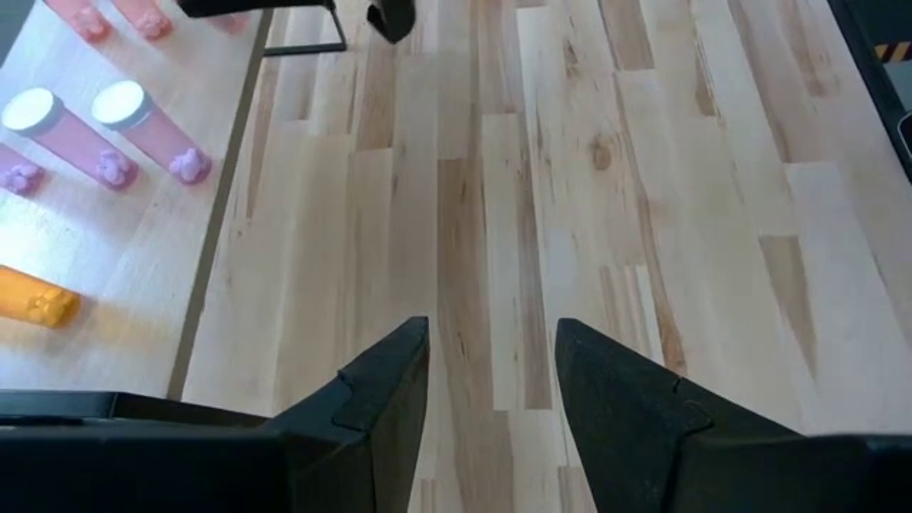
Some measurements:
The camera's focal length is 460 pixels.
[request] From the camera's view, which way would the pink bottle at (39, 118) have to be slid to move it away from the gripper, left or right?
[reply] left
[request] After mirroring the image top-to-bottom, is the orange bottle at (23, 294) on the left or right side?
[reply] left
